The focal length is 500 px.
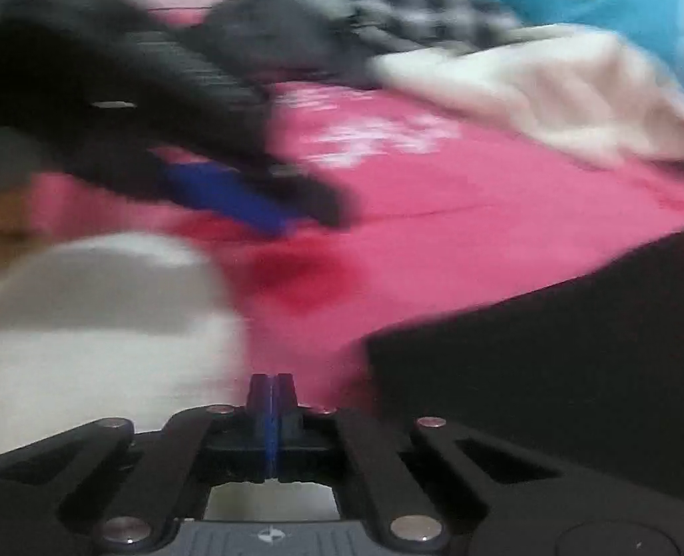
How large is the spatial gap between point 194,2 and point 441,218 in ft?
2.51

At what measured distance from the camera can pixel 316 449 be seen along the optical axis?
0.09 m

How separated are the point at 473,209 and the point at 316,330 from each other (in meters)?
0.15

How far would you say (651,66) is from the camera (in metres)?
0.48

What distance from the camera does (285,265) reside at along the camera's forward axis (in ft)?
0.71

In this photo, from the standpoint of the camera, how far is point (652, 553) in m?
0.05

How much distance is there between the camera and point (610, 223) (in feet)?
1.11

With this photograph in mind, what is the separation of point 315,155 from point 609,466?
24.4 centimetres

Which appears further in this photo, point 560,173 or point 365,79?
point 365,79

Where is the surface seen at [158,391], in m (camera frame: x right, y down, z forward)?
(-0.061, 0.039, 0.157)

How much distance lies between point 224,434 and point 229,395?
78mm

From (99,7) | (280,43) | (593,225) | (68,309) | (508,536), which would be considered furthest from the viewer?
(280,43)

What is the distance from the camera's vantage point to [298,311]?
19.7cm

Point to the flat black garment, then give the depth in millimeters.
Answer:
(609, 377), 176 millimeters

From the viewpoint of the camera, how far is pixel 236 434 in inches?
3.58

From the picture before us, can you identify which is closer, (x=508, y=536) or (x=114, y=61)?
(x=508, y=536)

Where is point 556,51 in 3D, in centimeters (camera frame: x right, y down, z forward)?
(23.6, -23.6, 45.8)

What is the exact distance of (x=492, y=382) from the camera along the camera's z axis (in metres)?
0.17
